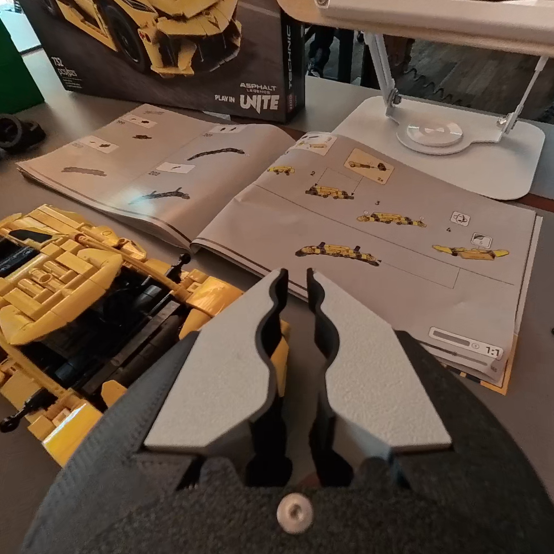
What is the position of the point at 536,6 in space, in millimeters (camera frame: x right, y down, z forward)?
(159, -164, 188)

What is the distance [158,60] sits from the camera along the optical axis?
43.6cm

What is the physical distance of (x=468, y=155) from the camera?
1.095 ft

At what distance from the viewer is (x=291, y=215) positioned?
28.7cm

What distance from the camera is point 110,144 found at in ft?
1.37

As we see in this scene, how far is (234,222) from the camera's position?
0.28 meters

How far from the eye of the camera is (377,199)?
29.4 centimetres

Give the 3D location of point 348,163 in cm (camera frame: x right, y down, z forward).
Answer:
(7.5, -11.3, 31.5)

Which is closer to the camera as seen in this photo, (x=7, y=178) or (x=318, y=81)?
(x=7, y=178)

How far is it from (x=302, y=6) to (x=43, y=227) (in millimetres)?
283

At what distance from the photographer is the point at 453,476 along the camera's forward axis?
0.05 metres

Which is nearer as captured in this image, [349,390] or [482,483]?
[482,483]

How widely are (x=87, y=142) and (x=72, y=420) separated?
1.268 feet

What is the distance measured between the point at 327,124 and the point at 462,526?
0.44 meters

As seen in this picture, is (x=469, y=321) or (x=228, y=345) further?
(x=469, y=321)

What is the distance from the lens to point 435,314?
214 millimetres

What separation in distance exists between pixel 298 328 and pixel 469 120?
0.35 metres
